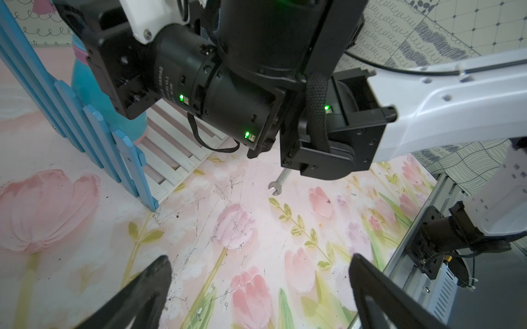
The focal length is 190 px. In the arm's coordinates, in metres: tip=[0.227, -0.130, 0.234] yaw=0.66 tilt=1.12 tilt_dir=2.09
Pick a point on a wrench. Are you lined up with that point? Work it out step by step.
Wrench: pixel (275, 184)
Going straight down, the gripper lands at: (217, 289)
Error right in the picture: about 0.096 m
Error up in the picture: about 0.173 m
Picture right, in the arm's axes = (cos(yaw), sin(yaw)) = (cos(0.66), sin(0.66)) = (0.790, 0.613)
Picture up, in the arm's axes = (-sin(yaw), cos(yaw)) = (-0.613, 0.790)
Move = error right * picture right + error up * picture up = 0.096 * (0.790, 0.613) + 0.173 * (-0.613, 0.790) = (-0.030, 0.196) m
Goal = tip + move = (0.227, -0.130) + (-0.030, 0.196) = (0.197, 0.066) m
Length of the move = sqrt((-0.030)^2 + 0.196^2) = 0.198 m
Lined up (within 0.02 m)? 0.198 >= 0.02, so no
